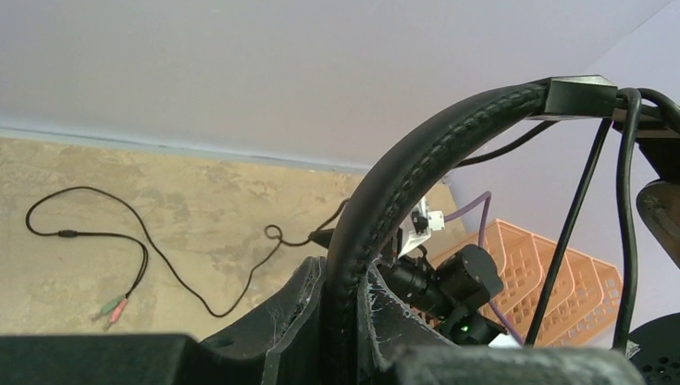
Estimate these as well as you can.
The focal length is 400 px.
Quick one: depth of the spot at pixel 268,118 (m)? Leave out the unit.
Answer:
0.720
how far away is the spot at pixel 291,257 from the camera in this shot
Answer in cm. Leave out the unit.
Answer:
71.5
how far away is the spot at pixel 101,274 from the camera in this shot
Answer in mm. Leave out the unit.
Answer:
557
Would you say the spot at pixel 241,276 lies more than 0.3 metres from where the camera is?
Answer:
Yes
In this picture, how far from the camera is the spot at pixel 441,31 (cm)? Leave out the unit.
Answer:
62.4
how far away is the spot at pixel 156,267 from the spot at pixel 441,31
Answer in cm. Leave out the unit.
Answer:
56.7
